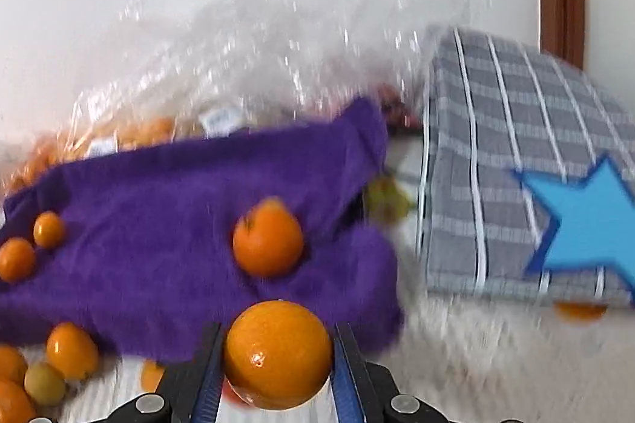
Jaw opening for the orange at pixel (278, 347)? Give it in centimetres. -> 3.2 cm
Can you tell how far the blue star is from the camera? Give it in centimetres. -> 17.2 cm
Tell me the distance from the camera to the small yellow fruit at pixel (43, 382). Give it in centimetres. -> 17.6 cm
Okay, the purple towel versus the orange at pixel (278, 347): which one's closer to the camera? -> The orange
